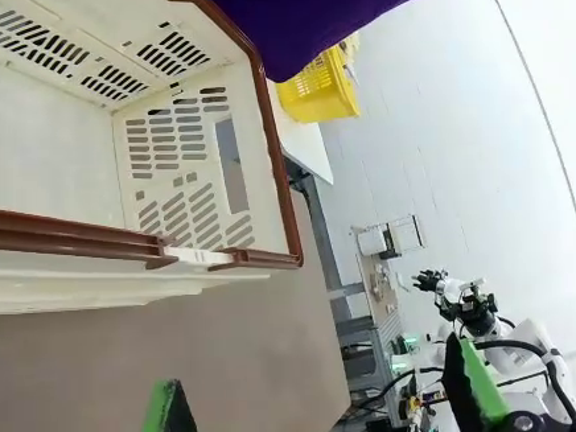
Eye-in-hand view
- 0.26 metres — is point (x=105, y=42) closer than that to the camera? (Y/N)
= N
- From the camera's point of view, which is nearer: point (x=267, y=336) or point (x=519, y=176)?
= point (x=267, y=336)
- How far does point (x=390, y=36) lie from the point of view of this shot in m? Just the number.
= 4.40
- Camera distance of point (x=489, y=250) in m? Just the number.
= 4.05
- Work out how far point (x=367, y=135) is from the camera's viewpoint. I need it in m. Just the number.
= 4.51
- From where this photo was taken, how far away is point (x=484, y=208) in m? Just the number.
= 4.07
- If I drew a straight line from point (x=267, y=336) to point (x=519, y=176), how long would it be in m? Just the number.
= 3.77
